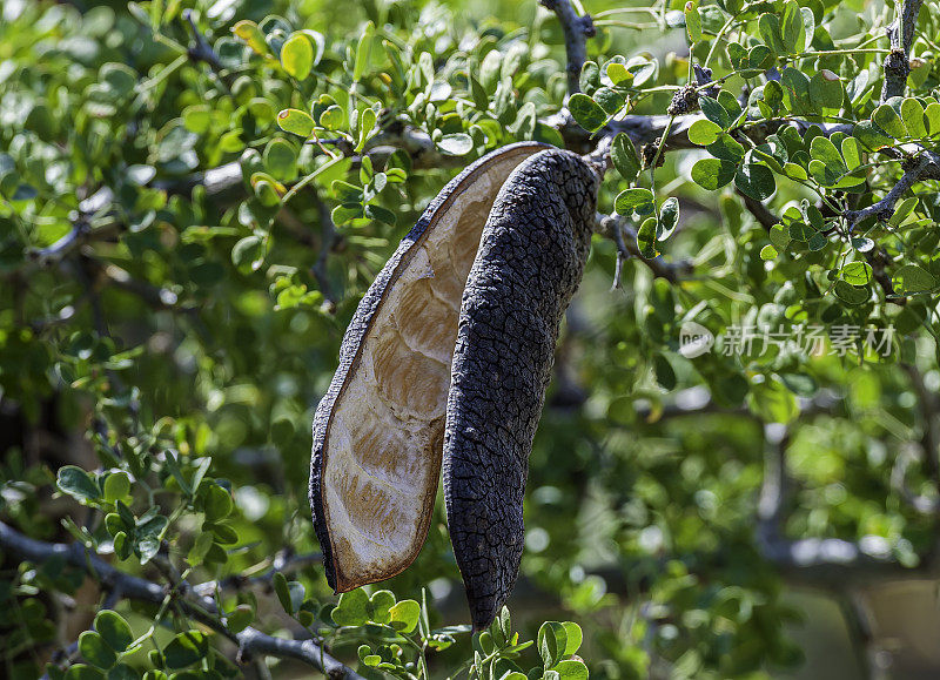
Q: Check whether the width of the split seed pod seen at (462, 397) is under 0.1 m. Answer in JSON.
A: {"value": true}
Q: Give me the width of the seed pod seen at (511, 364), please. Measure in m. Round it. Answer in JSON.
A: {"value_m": 0.02}
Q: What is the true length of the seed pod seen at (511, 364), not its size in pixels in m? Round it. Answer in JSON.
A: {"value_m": 0.12}
